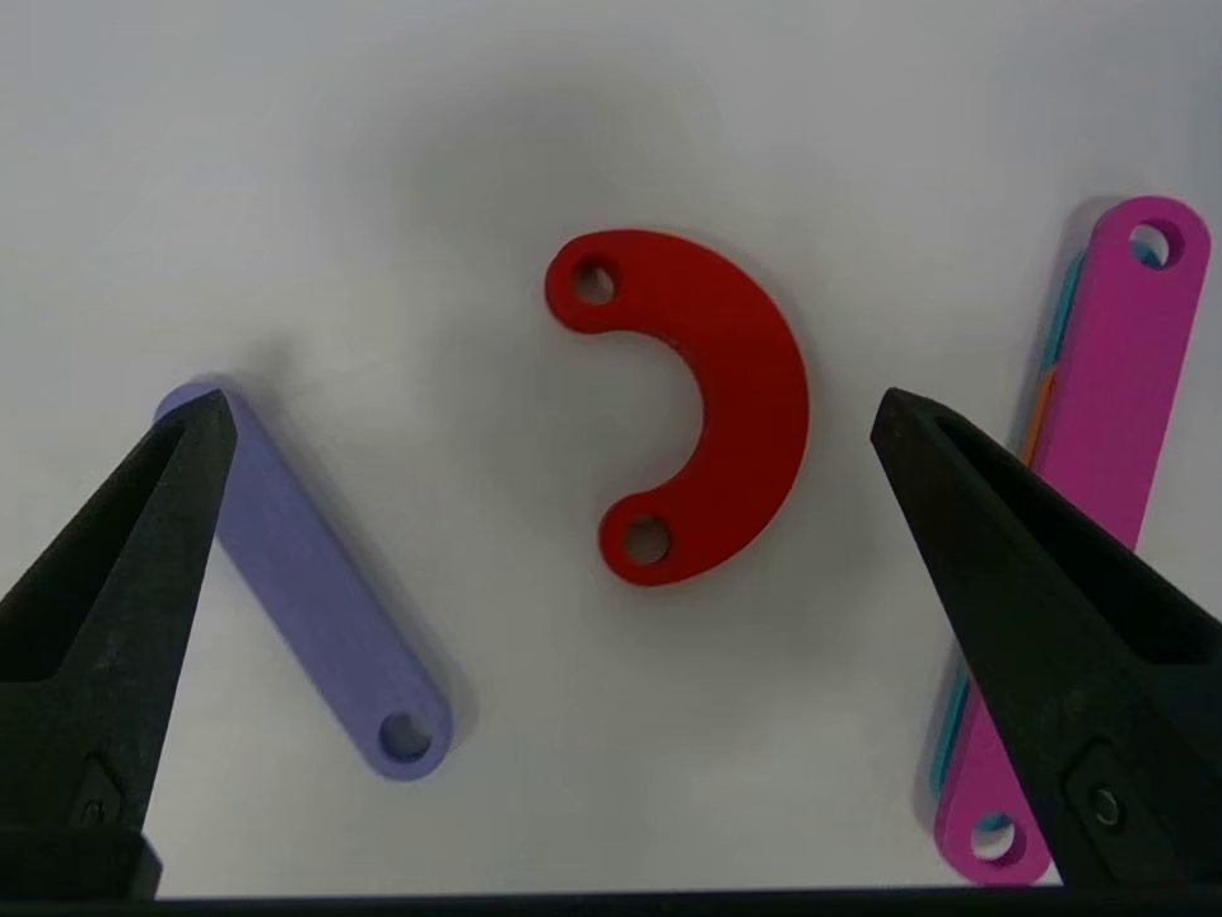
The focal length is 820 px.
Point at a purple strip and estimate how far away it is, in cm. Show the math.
Location: (317, 597)
Opposite edges: (263, 607), (345, 552)
Size in pixels = √((345 - 263)² + (607 - 552)²) = 99 px
Actual size ≈ 1.9 cm
Distance = focal length · actual size / size in pixels = 820 · 1.9 / 99 = 15.7 cm
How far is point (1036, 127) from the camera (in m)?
0.163
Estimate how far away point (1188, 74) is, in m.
0.163
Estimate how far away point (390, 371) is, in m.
0.165
